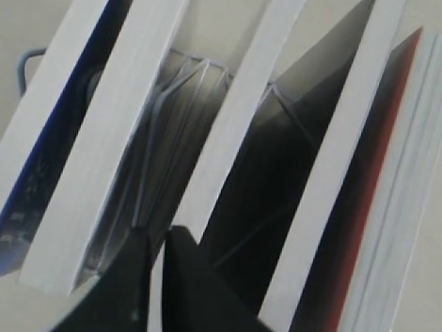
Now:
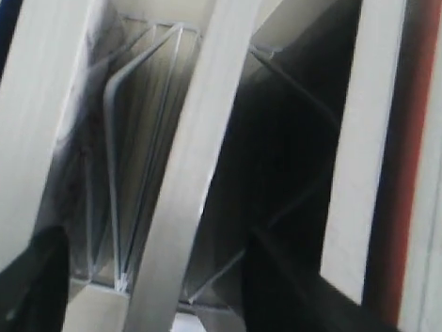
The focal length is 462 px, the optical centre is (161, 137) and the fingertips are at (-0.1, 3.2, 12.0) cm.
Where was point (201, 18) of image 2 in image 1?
[229, 58]
